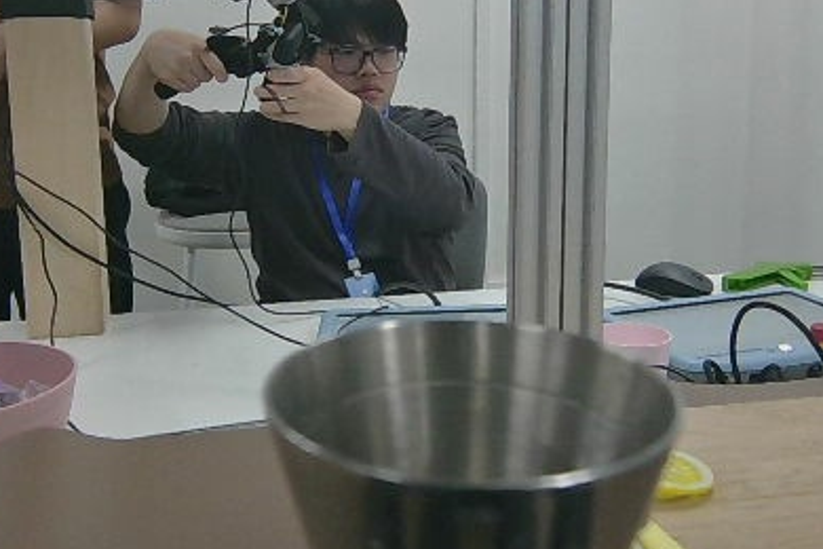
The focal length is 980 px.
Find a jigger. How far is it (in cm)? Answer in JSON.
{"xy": [526, 512], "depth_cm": 15.4}
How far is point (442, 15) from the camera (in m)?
2.572
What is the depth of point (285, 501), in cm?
56.8
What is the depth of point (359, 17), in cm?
158.0
